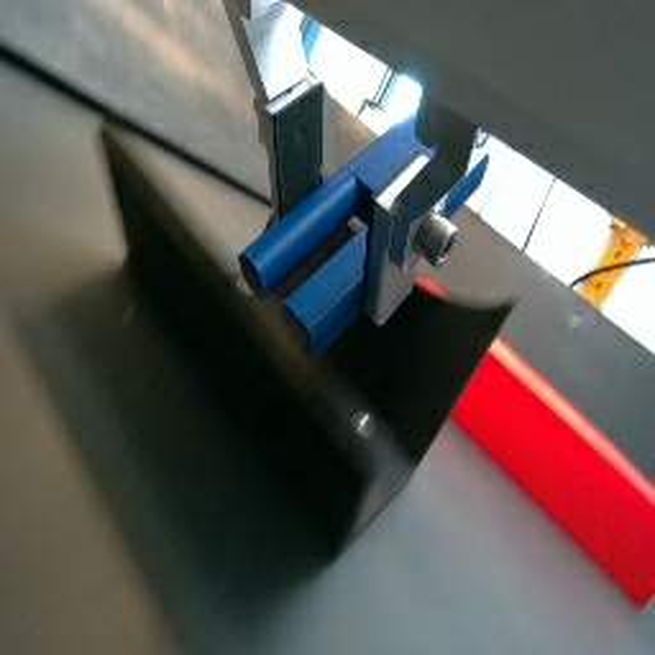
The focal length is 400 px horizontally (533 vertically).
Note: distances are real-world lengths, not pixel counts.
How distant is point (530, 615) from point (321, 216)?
0.488 ft

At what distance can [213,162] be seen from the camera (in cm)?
38.9

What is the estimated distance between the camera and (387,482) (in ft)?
0.494

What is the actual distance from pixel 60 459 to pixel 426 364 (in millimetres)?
137

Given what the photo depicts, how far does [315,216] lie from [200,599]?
9.8 cm

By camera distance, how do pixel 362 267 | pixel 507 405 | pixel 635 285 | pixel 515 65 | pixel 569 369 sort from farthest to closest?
pixel 635 285 > pixel 569 369 > pixel 507 405 > pixel 362 267 > pixel 515 65

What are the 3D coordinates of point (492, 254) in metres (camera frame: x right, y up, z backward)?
(0.250, 0.079, -0.576)

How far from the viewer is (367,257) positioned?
125mm

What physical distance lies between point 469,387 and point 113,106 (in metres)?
0.310

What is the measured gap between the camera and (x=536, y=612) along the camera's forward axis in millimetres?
168

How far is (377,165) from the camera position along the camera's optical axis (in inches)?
6.05

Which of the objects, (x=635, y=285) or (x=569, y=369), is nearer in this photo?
(x=569, y=369)

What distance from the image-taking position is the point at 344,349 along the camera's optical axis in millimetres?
193

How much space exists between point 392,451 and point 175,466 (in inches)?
4.01

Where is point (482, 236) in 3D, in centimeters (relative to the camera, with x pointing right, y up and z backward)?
(23.9, 10.0, -58.5)

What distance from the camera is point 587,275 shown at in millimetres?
571

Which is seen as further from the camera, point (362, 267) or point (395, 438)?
point (395, 438)

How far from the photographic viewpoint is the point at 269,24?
0.388ft

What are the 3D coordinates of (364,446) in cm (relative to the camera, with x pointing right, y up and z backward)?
(1.0, -1.9, -8.7)

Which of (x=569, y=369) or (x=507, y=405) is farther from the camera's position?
(x=569, y=369)

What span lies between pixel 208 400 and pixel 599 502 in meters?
0.276

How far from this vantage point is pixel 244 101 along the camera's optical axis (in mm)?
450

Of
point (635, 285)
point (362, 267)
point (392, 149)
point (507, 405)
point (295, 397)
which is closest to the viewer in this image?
point (295, 397)
